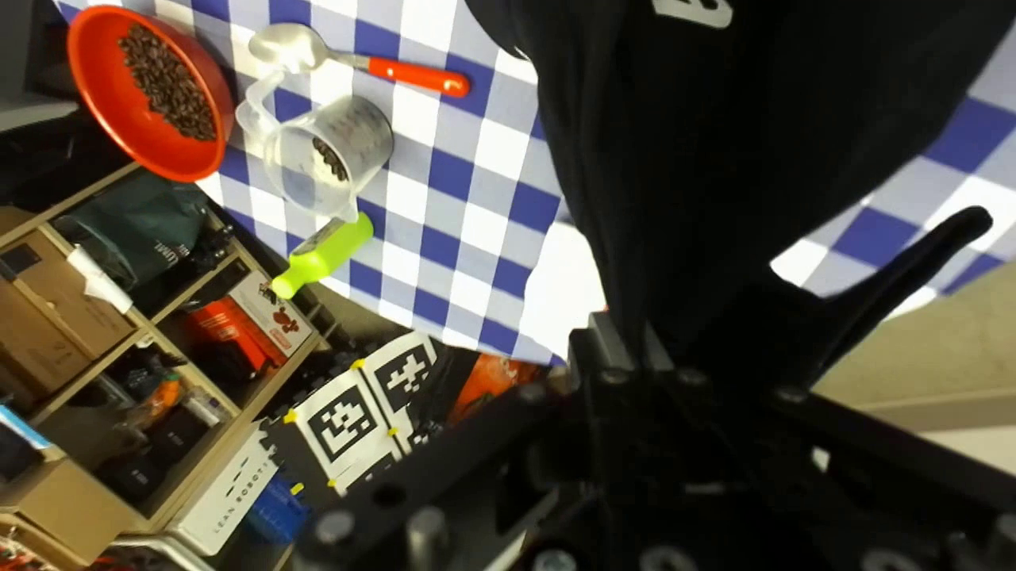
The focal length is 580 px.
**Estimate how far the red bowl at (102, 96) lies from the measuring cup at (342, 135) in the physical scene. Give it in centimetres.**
~28.6 cm

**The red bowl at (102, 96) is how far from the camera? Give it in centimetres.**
Roughly 55.8 cm from the viewpoint.

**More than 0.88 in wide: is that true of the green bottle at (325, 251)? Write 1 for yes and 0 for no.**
1

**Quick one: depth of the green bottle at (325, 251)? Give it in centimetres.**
Close to 53.4 cm.

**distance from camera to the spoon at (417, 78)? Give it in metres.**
Estimated at 0.460 m.

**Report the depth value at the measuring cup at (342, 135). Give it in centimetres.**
Approximately 45.4 cm.

